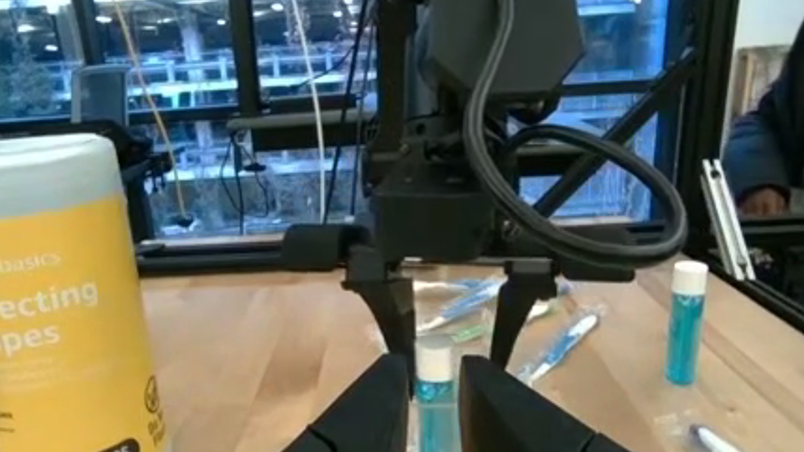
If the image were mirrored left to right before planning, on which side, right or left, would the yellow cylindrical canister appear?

right

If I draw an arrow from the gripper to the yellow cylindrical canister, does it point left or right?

left

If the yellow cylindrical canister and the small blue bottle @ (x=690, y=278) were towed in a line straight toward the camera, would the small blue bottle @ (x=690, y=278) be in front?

no

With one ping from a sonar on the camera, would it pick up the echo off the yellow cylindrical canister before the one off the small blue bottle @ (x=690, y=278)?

yes

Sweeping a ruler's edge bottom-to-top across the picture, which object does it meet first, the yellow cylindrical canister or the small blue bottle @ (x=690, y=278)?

the small blue bottle

